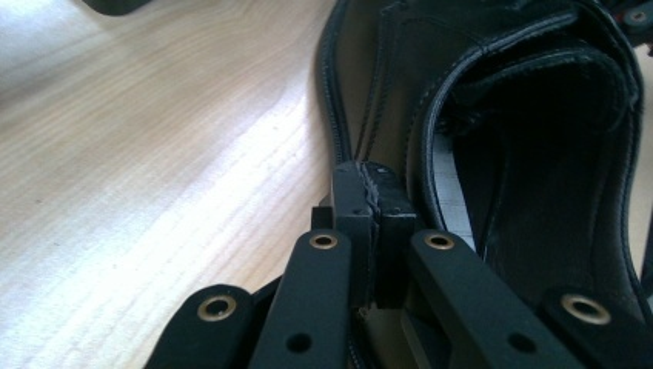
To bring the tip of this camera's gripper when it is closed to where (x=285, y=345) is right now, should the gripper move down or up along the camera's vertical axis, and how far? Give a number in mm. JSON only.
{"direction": "down", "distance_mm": 22}

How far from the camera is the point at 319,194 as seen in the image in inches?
6.74

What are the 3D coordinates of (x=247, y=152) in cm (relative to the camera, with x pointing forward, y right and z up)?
(16.7, -4.0, 1.6)

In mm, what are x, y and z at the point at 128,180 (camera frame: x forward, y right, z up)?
(145, -87, 2)

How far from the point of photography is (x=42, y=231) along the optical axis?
13.0cm

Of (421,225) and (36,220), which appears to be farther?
(36,220)

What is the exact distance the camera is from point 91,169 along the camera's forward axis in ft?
0.466

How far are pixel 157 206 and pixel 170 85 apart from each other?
0.063 meters

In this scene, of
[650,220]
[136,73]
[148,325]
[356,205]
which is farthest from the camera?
[650,220]

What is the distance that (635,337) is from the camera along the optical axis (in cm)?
5.2

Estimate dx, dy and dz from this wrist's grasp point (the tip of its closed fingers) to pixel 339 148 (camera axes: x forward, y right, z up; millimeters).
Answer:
(65, -3, 21)

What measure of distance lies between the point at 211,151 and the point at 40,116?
0.072 m

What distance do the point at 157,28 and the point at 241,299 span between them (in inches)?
6.68

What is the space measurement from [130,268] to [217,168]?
0.184 ft

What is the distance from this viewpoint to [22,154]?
136 mm

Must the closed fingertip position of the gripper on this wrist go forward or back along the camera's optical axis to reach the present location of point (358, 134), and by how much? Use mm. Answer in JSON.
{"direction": "forward", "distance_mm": 49}

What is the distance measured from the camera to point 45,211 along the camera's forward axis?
13.2cm

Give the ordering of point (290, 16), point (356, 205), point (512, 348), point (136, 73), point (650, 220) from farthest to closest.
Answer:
1. point (650, 220)
2. point (290, 16)
3. point (136, 73)
4. point (356, 205)
5. point (512, 348)

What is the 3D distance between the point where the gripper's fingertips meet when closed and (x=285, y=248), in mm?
61

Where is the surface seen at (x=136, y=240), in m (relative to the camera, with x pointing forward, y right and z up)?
(0.139, -0.079, -0.023)

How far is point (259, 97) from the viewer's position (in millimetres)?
179

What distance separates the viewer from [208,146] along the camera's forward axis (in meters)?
0.162

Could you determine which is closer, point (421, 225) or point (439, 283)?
point (439, 283)

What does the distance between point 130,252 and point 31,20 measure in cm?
12.1

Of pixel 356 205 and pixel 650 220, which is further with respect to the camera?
pixel 650 220

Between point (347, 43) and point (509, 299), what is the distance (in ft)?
0.541

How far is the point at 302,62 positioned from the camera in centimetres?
19.6
